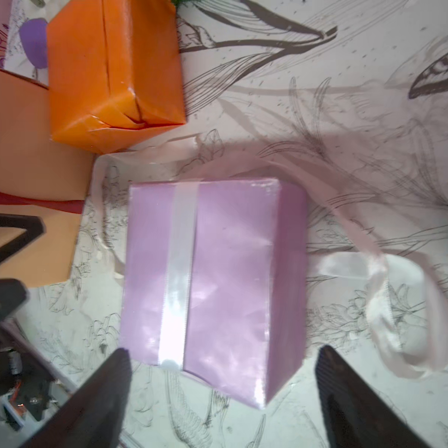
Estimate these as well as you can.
Determine the left-right offset of the lilac gift box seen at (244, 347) from the fingertips. Report lengths in millimetres.
=> right by 13 millimeters
Distance the end effector must still advance to draw even with the lilac gift box?
A. 44 millimeters
B. 23 millimeters
=> A
What is the forward (approach-axis) distance from the jaw tips to the pale ribbon seen at (369, 265)?
A. 96 millimeters
B. 160 millimeters
C. 267 millimeters
D. 58 millimeters
=> A
Check whether the pale ribbon seen at (369, 265) lies right of the TCP.
A. No
B. Yes
=> B
